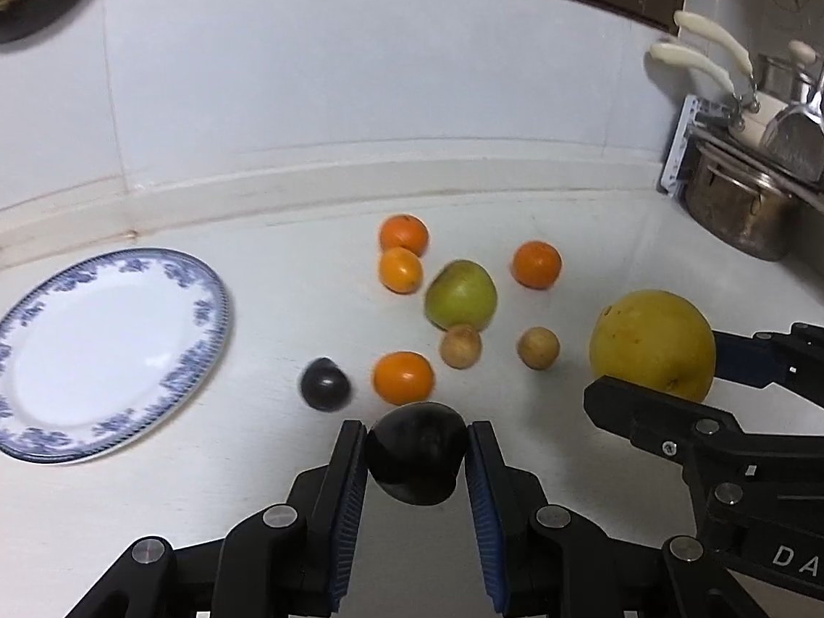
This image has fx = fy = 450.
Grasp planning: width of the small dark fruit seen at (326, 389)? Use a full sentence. The real width of the small dark fruit seen at (326, 389) is roughly 29 mm.
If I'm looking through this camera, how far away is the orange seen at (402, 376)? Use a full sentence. The camera is separated from the orange seen at (402, 376) by 243 mm.
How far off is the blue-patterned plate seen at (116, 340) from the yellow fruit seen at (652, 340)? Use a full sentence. The actual distance between the yellow fruit seen at (652, 340) and the blue-patterned plate seen at (116, 340) is close to 320 mm.
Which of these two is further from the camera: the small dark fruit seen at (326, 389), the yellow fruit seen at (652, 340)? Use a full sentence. Measured from the camera, the farther of the small dark fruit seen at (326, 389) and the yellow fruit seen at (652, 340) is the small dark fruit.
